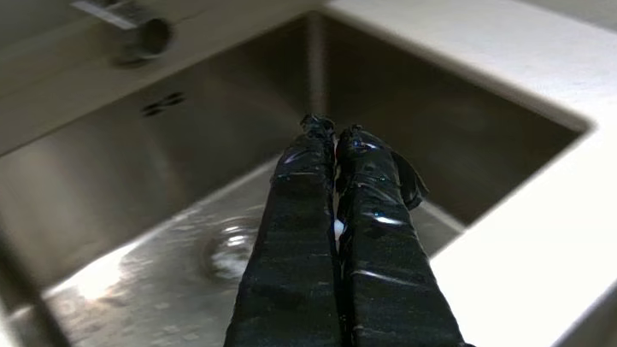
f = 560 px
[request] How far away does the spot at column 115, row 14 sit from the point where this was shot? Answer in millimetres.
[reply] about 598 millimetres
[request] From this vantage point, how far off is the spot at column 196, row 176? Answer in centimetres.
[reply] about 77.2 centimetres
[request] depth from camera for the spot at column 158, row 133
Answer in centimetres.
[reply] about 70.0 centimetres
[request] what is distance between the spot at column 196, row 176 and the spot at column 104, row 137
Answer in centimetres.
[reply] about 15.5 centimetres
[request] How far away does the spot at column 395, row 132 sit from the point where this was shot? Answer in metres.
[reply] about 0.763 metres
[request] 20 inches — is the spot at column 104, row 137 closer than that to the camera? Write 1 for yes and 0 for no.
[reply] 0
